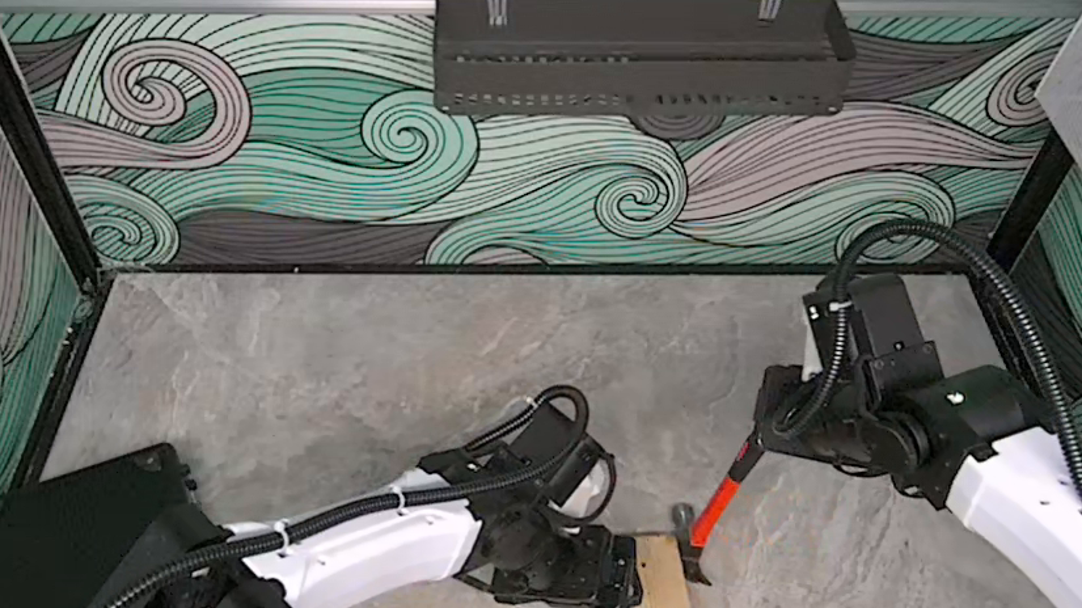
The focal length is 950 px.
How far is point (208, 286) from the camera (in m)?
1.224
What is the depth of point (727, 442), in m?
1.071
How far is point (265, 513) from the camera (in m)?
1.005
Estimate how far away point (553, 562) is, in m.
0.766
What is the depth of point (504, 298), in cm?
121.6
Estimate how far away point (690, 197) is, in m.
1.201
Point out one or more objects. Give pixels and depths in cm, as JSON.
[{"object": "claw hammer red black handle", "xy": [694, 532], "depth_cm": 94.1}]
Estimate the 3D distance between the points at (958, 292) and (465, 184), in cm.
64.4
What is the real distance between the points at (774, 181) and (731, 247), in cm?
10.7
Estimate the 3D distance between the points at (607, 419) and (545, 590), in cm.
36.7
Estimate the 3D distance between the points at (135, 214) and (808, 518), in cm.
89.1
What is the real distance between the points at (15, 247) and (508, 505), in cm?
76.0
